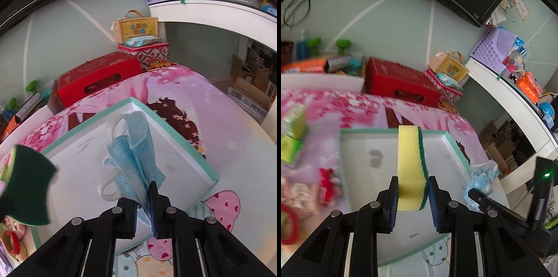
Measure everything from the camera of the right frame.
Comparing the sponge at (411,168) with the spot at pixel (365,215), the nearer to the camera is the spot at pixel (365,215).
The depth of the tray at (361,170) is 20.9 cm.
The spot at pixel (478,122) is at a depth of 152.5 cm.
From the viewpoint of this photo, the spot at pixel (407,117) is 38.3 cm away.
Looking at the spot at pixel (436,168) and the spot at pixel (490,187), the one further back is the spot at pixel (436,168).
The estimated depth of the spot at pixel (450,222) from the camera is 6.5 cm.
From where the picture was taken, the spot at pixel (476,147) is about 48.1 cm away.
